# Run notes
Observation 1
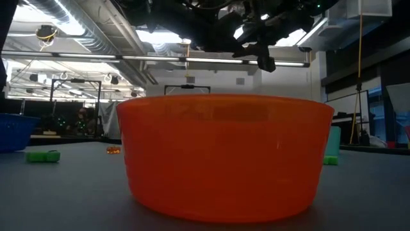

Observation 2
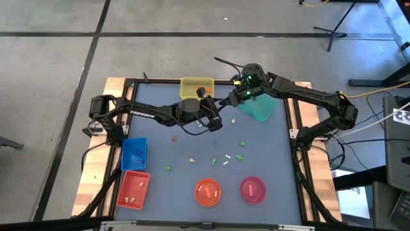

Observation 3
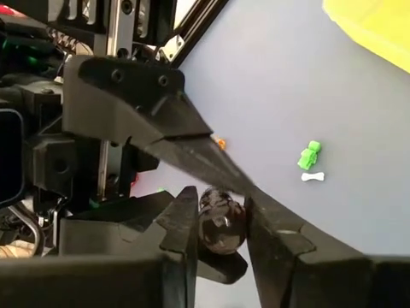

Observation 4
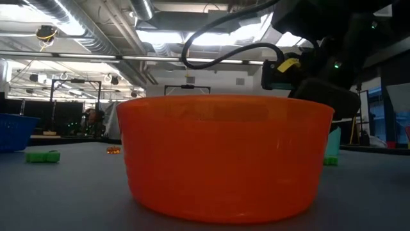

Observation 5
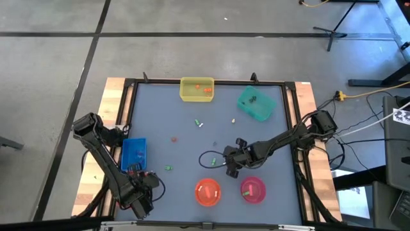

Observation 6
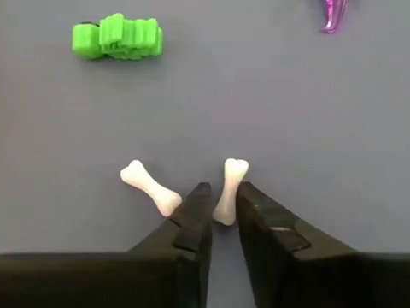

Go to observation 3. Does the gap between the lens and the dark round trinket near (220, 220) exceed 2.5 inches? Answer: yes
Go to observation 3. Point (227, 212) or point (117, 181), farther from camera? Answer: The farther one is point (117, 181).
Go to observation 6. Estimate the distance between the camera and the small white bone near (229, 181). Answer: It's roughly 3.8 inches from the lens.
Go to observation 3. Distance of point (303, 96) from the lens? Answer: It's 14.4 inches away.
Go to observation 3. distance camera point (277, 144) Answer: I'd estimate 14.9 inches.
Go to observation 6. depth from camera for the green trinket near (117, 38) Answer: Depth: 3.6 inches.
